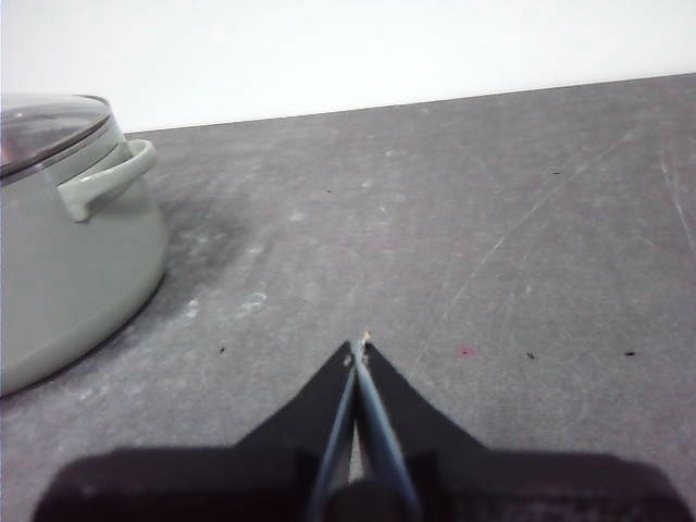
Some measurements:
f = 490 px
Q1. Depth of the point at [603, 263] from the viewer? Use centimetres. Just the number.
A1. 34.6

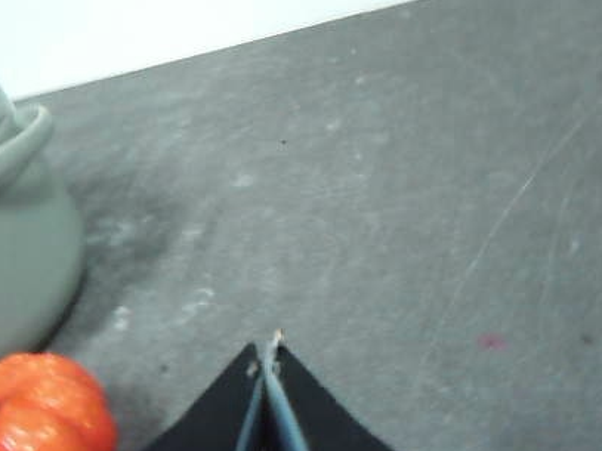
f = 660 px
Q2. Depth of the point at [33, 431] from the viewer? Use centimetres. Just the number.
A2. 25.1

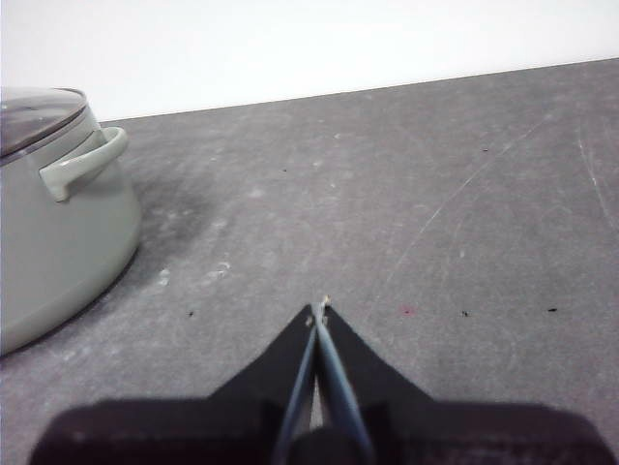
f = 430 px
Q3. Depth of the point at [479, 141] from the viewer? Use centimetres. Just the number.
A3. 49.5

